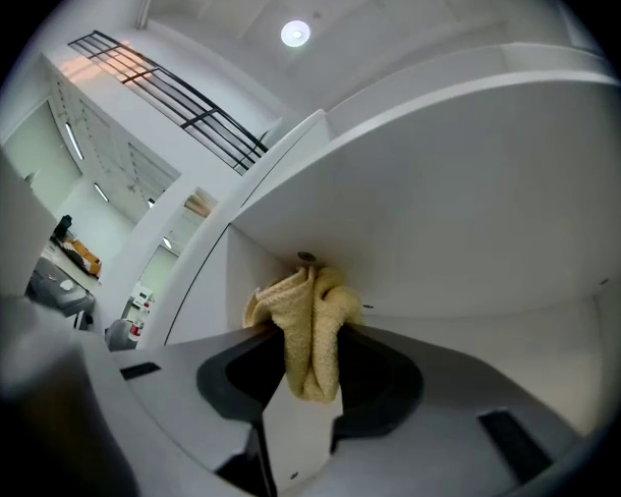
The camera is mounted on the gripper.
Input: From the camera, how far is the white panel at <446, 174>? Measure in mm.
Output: Approximately 34mm
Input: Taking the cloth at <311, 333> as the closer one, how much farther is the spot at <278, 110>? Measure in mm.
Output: Approximately 2313mm
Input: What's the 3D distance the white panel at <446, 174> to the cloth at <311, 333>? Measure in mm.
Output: Approximately 100mm
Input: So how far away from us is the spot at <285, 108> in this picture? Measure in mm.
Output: Approximately 2397mm
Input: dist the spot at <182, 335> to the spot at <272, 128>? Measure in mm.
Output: Approximately 3435mm
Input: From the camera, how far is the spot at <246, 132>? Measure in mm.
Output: Approximately 1966mm
